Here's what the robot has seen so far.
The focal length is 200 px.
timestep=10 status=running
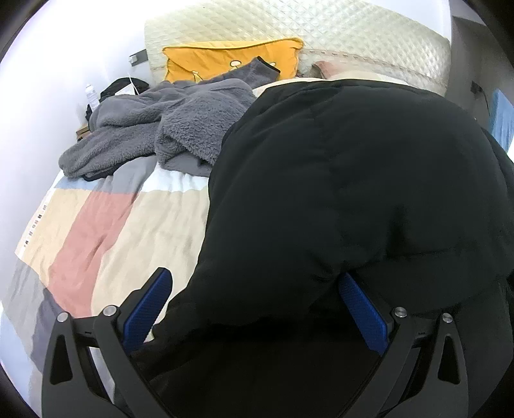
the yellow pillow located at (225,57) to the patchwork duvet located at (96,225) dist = 80 cm
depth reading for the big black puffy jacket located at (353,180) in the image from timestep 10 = 9 cm
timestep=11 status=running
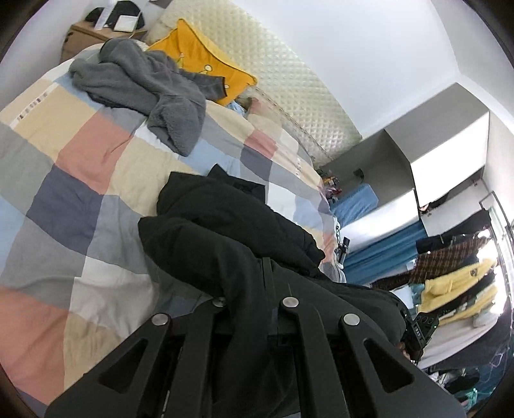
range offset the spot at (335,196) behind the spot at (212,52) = 100 cm
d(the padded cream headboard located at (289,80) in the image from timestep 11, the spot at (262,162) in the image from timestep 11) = 66 cm
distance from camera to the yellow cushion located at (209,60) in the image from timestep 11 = 85 cm
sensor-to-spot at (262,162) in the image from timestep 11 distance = 95 cm
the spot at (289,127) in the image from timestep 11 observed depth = 133 cm
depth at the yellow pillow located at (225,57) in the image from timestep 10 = 65 cm
